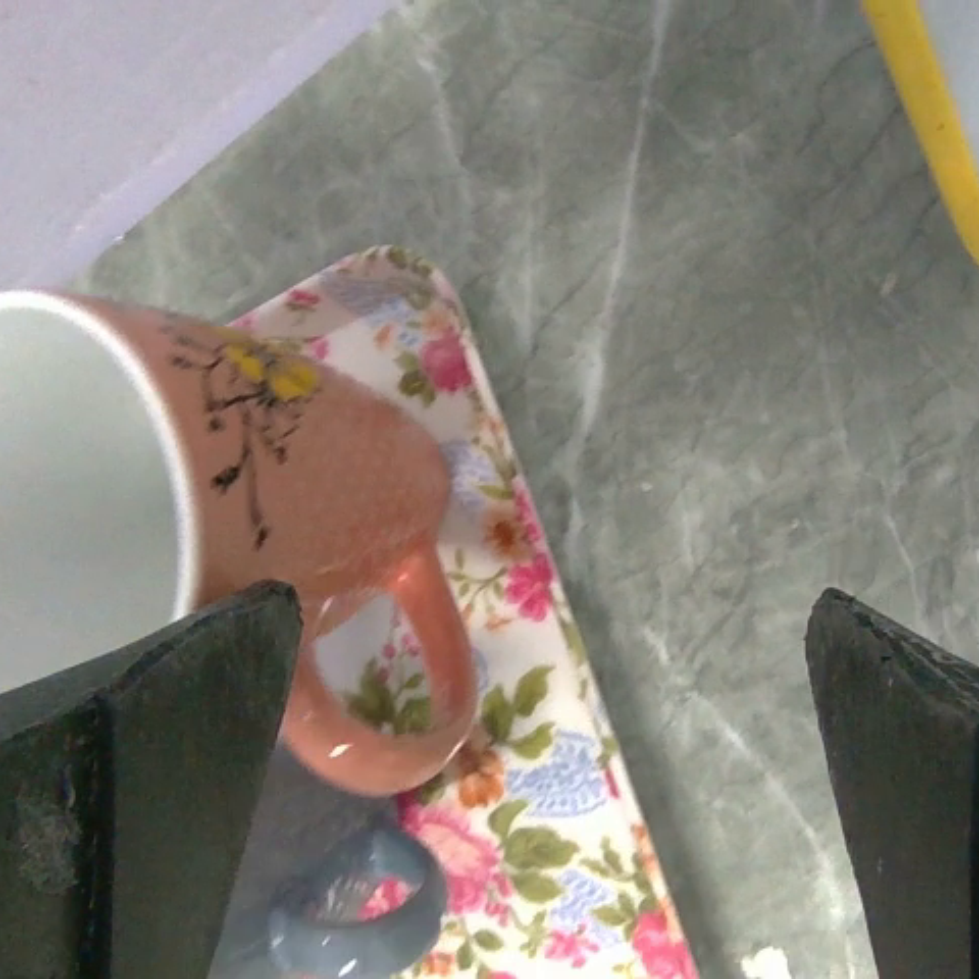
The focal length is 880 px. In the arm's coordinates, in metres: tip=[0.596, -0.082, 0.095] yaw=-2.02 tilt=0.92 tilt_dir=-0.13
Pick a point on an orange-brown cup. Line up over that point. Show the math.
Orange-brown cup: at (131, 464)
Where the gripper would land: (675, 558)
Offset right in the picture ≈ -0.105 m
Offset up in the picture ≈ 0.022 m
Picture right, in the arm's axes = (cos(yaw), sin(yaw)) = (cos(-2.02), sin(-2.02)) = (-0.434, -0.901)
Picture up, in the arm's axes = (-sin(yaw), cos(yaw)) = (0.901, -0.434)
Move = offset right × picture right + offset up × picture up = -0.105 × (-0.434, -0.901) + 0.022 × (0.901, -0.434) = (0.065, 0.085) m
Target = tip + move = (0.596, -0.082) + (0.065, 0.085) = (0.661, 0.003) m
Length of the move = √(0.065² + 0.085²) = 0.107 m
Lined up already (within 0.02 m)? 0.107 ≥ 0.02, so no
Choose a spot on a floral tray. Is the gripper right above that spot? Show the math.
Floral tray: at (529, 820)
Where the gripper would land: (675, 558)
Offset right in the picture ≈ -0.039 m
Offset up in the picture ≈ -0.073 m
Picture right, in the arm's axes = (cos(yaw), sin(yaw)) = (cos(-2.02), sin(-2.02)) = (-0.434, -0.901)
Picture up, in the arm's axes = (-sin(yaw), cos(yaw)) = (0.901, -0.434)
Move = offset right × picture right + offset up × picture up = -0.039 × (-0.434, -0.901) + (-0.073) × (0.901, -0.434) = (-0.049, 0.067) m
Target = tip + move = (0.596, -0.082) + (-0.049, 0.067) = (0.547, -0.015) m
Length of the move = √((-0.049)² + 0.067²) = 0.083 m
Lined up (within 0.02 m)? 0.083 ≥ 0.02, so no
